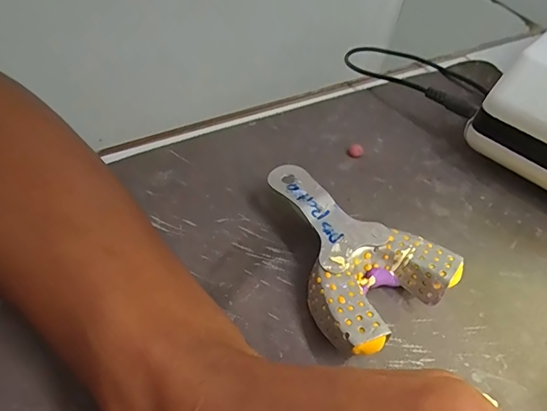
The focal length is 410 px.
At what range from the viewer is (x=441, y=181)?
248 mm

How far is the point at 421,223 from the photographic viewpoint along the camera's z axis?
0.746ft

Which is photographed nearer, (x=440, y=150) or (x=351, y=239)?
(x=351, y=239)

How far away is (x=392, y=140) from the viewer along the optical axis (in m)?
0.270

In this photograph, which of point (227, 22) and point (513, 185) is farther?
point (227, 22)

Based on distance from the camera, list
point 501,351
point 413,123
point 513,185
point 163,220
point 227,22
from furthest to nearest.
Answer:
point 227,22 > point 413,123 > point 513,185 > point 163,220 > point 501,351

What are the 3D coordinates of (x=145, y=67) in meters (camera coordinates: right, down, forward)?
(-0.078, -0.083, 0.250)

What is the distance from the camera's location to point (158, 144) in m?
0.256

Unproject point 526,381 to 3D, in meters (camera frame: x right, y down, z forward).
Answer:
(0.107, 0.074, 0.175)

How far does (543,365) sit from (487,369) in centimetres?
2.5

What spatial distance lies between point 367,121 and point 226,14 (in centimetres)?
15.1

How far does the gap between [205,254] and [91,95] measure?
0.325ft

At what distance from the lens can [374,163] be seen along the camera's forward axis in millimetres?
254

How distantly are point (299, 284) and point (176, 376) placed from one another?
8.4 centimetres

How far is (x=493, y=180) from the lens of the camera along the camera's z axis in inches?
9.84

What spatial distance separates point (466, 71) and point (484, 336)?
21.7 centimetres

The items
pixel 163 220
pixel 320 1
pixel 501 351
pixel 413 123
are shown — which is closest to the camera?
pixel 501 351

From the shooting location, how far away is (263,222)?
22.4 centimetres

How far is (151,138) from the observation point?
0.260m

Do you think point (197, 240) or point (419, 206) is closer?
point (197, 240)

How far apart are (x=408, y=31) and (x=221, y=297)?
1.643ft

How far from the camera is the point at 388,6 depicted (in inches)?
20.51

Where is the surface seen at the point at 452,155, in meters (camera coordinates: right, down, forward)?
(0.115, -0.032, 0.265)
